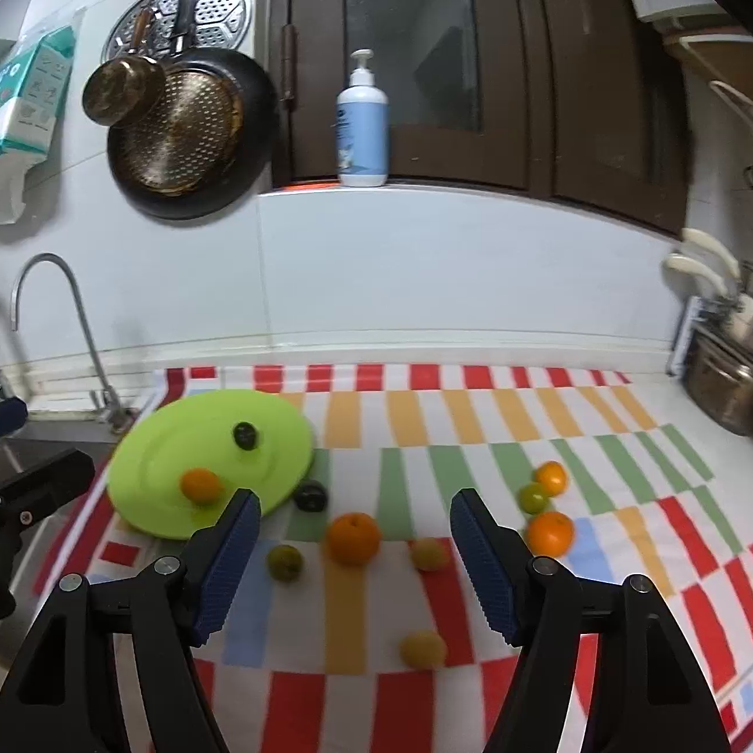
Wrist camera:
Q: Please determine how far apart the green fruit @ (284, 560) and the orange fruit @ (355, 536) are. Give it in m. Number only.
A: 0.053
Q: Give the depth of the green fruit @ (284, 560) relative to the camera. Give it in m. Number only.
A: 0.230
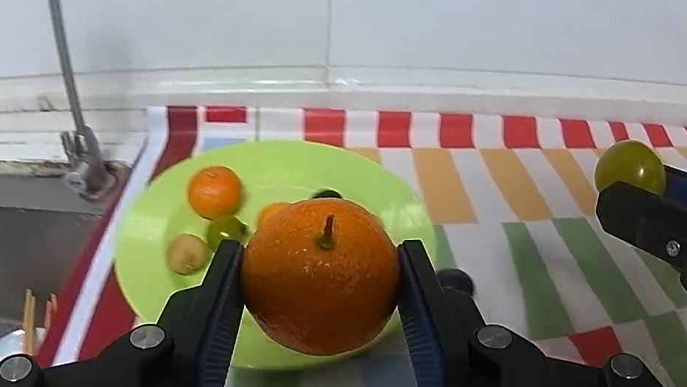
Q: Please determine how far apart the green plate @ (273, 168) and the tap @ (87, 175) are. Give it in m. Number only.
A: 0.162
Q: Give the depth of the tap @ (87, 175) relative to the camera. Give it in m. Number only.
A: 0.355
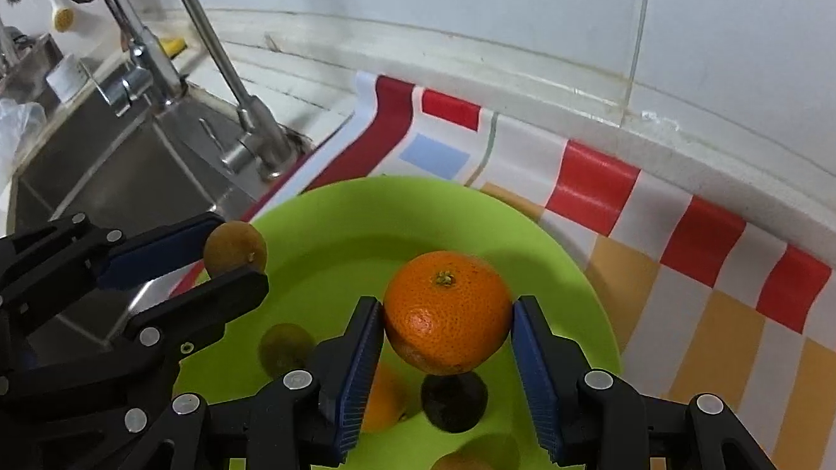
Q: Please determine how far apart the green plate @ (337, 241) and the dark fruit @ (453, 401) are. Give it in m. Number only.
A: 0.104
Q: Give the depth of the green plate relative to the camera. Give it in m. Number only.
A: 0.196
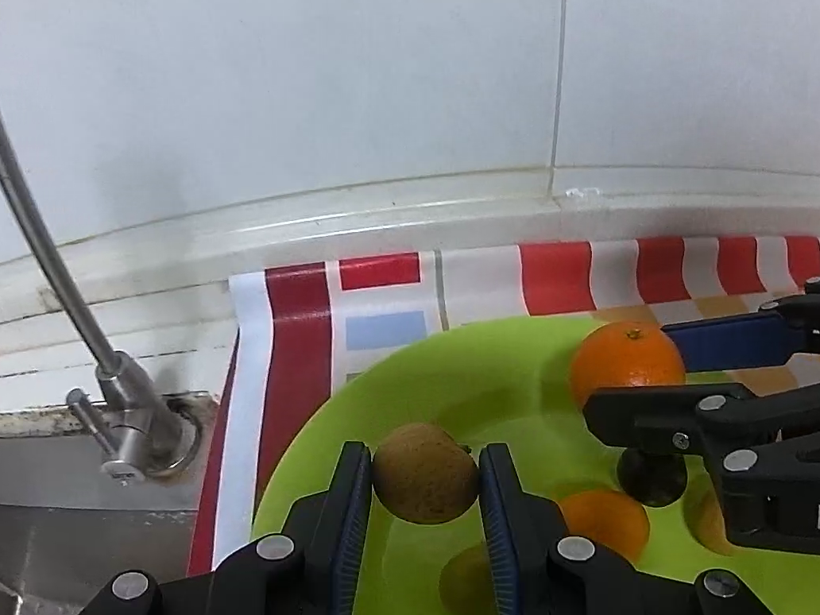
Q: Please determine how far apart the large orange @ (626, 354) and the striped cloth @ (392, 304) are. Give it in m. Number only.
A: 0.140
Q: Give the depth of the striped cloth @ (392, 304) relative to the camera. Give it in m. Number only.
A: 0.256
